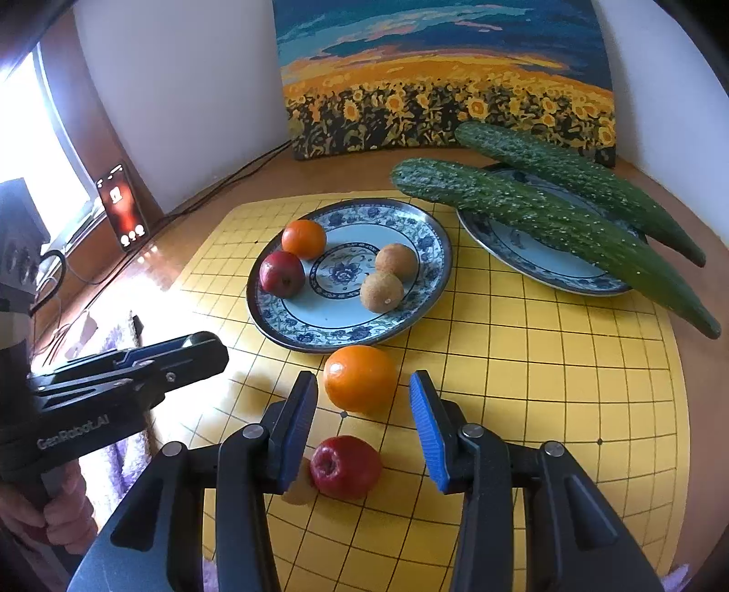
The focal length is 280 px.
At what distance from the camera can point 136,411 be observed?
7.2 centimetres

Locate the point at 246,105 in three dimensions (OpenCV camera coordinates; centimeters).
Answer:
(-21.0, -35.6, 37.1)

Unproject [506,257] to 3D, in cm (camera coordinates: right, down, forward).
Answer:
(9.4, -3.2, 16.7)

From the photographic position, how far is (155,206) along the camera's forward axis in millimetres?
409

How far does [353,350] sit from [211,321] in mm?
143

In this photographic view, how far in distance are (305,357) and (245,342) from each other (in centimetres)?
5.2

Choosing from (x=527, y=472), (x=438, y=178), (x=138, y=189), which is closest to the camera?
(x=527, y=472)

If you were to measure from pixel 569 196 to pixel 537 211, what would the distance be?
4.89 inches

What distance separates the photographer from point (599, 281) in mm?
143

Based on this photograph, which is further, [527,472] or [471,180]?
[471,180]

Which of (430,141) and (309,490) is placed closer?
(309,490)

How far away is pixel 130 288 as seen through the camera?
0.297m

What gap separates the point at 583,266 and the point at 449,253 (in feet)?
0.344

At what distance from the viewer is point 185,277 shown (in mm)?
259

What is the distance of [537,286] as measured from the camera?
0.163 metres

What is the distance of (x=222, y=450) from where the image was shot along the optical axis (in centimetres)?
6.6

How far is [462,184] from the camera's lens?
0.169 m

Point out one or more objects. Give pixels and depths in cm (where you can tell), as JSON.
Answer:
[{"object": "loose orange", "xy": [360, 378], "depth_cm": 12.2}, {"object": "sunflower painting", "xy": [447, 91], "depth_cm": 27.7}, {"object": "red apple", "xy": [346, 467], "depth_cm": 9.9}, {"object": "phone", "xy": [123, 205]}, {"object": "small brownish fruit", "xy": [299, 487]}]
